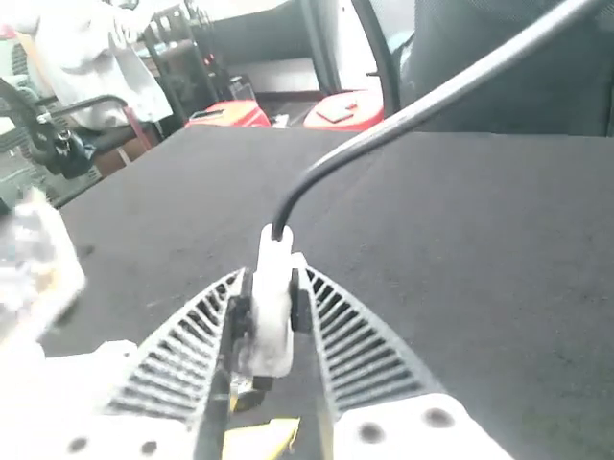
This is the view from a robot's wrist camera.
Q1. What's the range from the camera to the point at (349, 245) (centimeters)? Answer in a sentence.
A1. Looking through the camera, the point at (349, 245) is about 38.1 cm away.

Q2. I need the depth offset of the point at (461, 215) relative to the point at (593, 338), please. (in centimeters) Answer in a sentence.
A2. The difference in camera distance, the point at (461, 215) minus the point at (593, 338), is 12.4 cm.

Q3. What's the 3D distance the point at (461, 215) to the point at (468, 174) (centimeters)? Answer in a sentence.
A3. The actual distance between the point at (461, 215) and the point at (468, 174) is close to 6.3 cm.

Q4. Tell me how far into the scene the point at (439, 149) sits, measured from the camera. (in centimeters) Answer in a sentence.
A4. The range from the camera to the point at (439, 149) is 46.7 cm.

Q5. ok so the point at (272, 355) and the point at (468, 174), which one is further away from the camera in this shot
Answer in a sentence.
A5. Comparing the point at (272, 355) with the point at (468, 174), the object at greater depth is the point at (468, 174).

